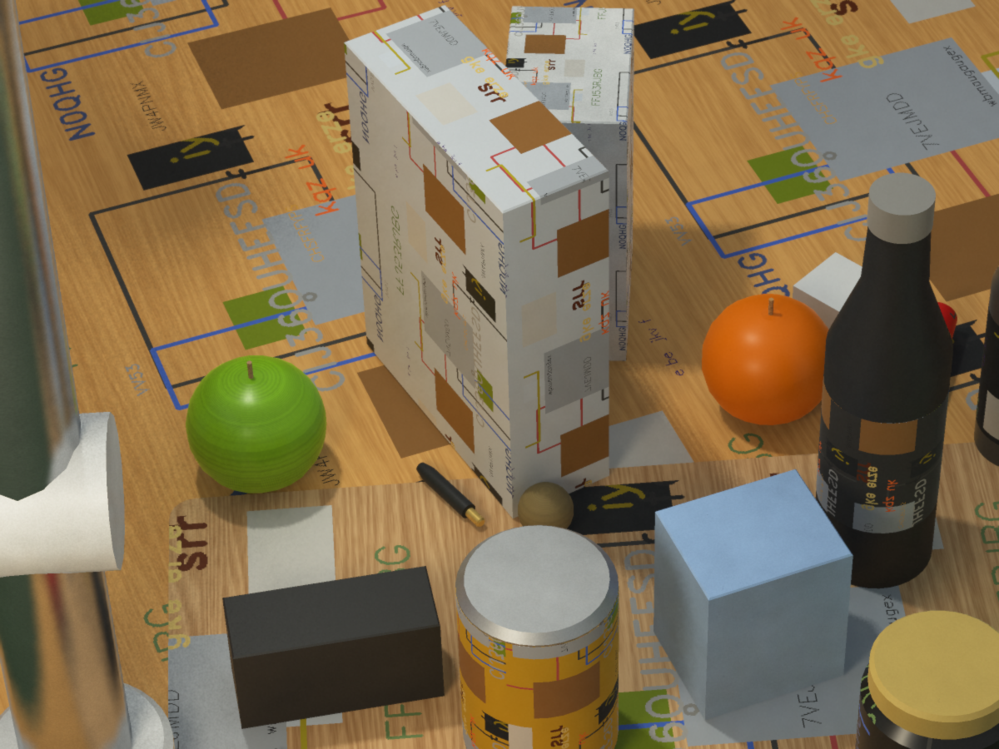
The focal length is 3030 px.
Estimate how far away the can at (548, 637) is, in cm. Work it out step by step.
Actual size ≈ 7.2 cm
Edge pixels: (458, 637), (618, 637)
Size in the image = 618 − 458 = 160 px
Depth = focal length × actual size ÷ size in the image = 3030 × 7.2 ÷ 160 = 136.3 cm
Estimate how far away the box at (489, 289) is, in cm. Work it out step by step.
Actual size ≈ 24.5 cm
Edge pixels: (470, 30), (506, 510)
Size in the image = √((506 − 470)² + (510 − 30)²) = 481 px
Depth = focal length × actual size ÷ size in the image = 3030 × 24.5 ÷ 481 = 154.3 cm
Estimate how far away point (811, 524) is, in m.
1.42
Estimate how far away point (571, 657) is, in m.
1.35
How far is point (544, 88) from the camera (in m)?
1.54
